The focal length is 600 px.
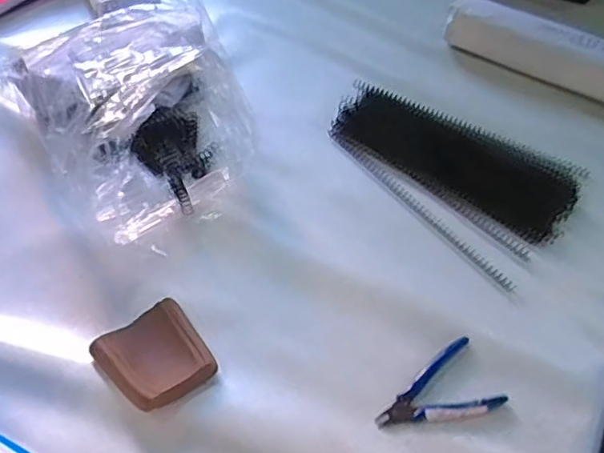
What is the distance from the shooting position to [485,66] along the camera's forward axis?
2.702 feet

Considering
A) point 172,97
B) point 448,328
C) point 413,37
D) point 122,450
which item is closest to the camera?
point 122,450

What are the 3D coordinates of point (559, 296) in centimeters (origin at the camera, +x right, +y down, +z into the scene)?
(27.4, 7.4, 63.4)

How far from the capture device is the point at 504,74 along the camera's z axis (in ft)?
2.68

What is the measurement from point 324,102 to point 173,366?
388mm

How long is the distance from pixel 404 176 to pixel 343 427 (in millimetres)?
306

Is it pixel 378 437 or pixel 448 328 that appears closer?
pixel 378 437

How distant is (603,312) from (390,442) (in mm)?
282

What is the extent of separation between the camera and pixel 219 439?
530 mm

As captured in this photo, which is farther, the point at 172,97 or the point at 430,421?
the point at 172,97

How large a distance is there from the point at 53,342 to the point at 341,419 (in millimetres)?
284

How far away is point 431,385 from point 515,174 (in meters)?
0.28

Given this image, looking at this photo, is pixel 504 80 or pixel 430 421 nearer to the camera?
pixel 430 421

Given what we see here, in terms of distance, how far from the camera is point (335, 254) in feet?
2.17

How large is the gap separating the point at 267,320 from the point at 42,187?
0.986 feet

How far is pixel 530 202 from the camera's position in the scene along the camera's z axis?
68.0 cm

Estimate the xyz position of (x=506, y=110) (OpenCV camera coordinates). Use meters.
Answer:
(0.277, -0.157, 0.809)

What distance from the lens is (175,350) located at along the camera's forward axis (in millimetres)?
550

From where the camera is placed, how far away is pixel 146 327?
1.854 feet

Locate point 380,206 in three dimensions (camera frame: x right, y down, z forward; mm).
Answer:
(91, -23, 689)

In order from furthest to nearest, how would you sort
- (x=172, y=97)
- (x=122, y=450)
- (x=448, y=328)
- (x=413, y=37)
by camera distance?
(x=413, y=37), (x=172, y=97), (x=448, y=328), (x=122, y=450)

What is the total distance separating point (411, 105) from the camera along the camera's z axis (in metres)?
0.76

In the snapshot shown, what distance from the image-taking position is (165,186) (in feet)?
2.20
